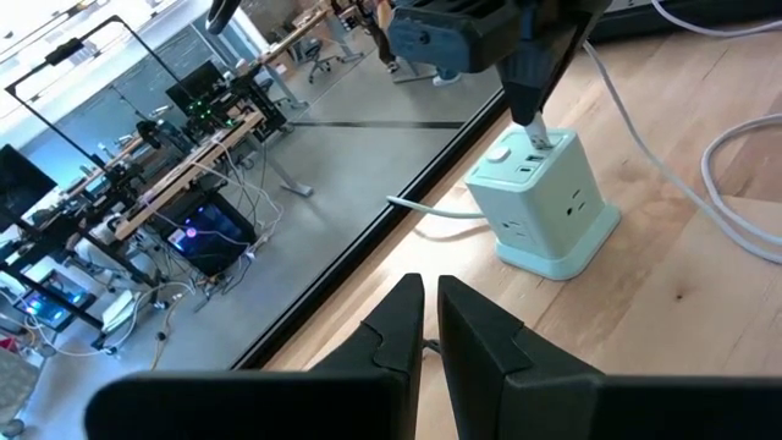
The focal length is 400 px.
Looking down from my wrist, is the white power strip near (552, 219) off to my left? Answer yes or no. No.
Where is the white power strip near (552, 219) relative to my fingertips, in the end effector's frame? 99 mm right, 35 mm down, 160 mm forward.
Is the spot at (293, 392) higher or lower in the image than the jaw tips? Lower.
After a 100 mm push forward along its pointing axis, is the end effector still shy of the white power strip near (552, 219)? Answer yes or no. Yes.
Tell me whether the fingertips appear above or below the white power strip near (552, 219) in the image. Below.
